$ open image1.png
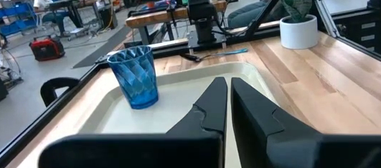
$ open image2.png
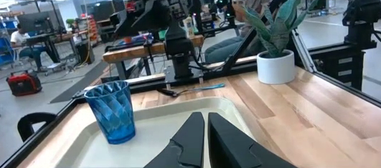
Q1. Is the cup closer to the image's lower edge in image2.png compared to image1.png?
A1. yes

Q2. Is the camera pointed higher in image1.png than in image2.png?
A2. no

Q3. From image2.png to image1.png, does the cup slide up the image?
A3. yes

